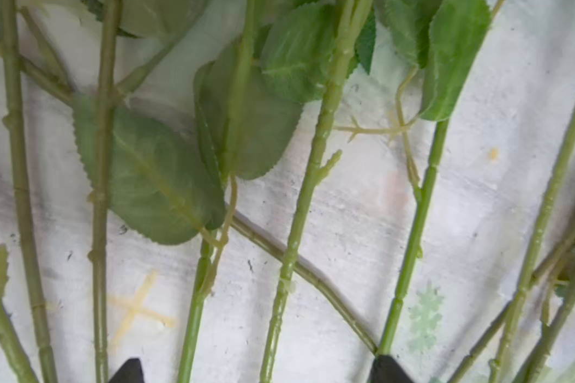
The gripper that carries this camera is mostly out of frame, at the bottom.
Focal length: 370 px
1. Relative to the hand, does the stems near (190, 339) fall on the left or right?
left
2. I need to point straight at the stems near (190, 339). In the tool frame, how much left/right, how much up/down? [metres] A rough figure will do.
left 0.03 and down 0.03
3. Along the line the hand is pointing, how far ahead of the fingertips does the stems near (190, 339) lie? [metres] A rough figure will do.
0.04
